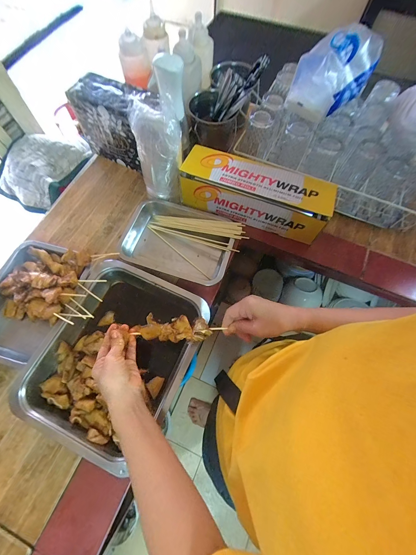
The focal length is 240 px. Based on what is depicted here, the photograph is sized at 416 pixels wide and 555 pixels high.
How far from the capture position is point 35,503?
412 mm

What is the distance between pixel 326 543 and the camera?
149 mm

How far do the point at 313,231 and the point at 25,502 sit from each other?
0.769 metres

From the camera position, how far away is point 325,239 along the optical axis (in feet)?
2.074

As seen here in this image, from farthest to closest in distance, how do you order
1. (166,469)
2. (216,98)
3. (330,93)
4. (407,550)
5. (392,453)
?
(216,98)
(330,93)
(166,469)
(392,453)
(407,550)

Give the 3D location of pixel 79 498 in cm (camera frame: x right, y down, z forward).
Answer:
(-22.6, 38.9, 42.0)

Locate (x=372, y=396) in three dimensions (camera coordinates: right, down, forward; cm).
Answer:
(13.0, 9.4, 19.2)

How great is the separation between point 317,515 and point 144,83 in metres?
0.839

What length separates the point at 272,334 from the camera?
38.1 cm

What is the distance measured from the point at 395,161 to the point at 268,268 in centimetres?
71.4

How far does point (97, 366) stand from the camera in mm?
400

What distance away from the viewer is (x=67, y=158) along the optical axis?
1099mm

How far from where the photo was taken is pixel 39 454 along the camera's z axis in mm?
438

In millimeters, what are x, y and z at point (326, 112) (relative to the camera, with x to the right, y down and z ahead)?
(263, -368, 541)

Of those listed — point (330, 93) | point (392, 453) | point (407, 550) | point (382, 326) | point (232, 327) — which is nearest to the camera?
point (407, 550)

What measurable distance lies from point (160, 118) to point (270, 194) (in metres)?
0.272

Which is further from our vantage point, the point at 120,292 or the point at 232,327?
the point at 120,292

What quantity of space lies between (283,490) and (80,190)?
764 millimetres

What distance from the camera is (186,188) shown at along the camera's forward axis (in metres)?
0.607

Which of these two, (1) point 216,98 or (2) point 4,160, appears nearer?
(1) point 216,98

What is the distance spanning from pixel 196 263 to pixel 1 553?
61.2 centimetres

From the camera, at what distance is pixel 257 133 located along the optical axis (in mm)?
572

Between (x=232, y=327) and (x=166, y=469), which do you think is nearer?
(x=166, y=469)
